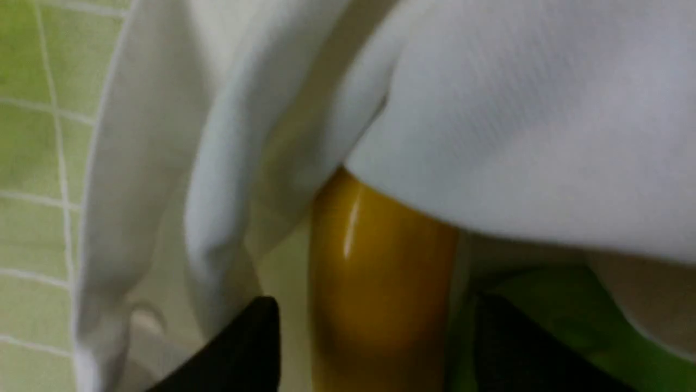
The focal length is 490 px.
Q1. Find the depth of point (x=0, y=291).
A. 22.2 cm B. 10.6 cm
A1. A.

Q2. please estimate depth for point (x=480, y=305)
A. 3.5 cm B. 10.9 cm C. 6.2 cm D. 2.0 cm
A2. B.

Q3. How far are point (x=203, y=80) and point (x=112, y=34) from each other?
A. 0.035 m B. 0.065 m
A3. A.

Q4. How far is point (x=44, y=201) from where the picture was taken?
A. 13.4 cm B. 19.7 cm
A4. B.

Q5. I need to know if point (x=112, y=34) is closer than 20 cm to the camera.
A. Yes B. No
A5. A.

